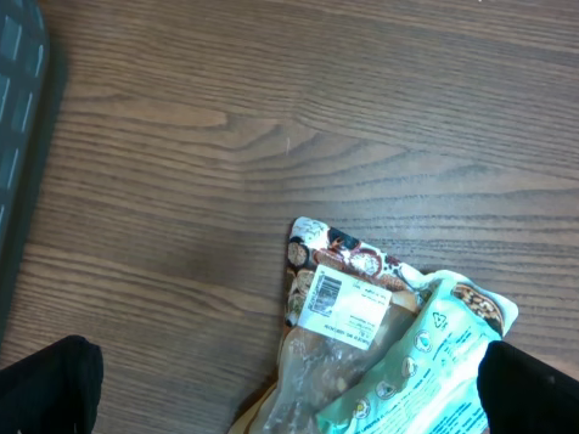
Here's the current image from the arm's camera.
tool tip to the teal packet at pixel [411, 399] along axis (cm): 8
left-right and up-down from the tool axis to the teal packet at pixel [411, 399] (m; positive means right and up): [0.07, -0.12]
